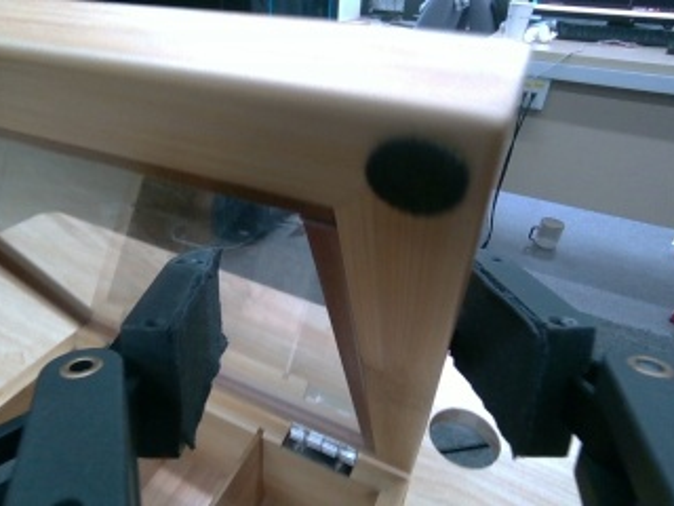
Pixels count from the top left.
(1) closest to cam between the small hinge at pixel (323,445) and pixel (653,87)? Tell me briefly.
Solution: the small hinge at pixel (323,445)
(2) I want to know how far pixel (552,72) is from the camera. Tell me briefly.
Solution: Somewhere near 1.28 m.
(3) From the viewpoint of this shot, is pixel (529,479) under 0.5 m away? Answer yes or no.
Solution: Yes.
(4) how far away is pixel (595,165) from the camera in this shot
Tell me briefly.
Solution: Looks like 1.35 m.
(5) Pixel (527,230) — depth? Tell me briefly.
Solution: The camera is 1.96 m from pixel (527,230).
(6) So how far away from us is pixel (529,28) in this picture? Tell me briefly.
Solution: Estimated at 1.50 m.
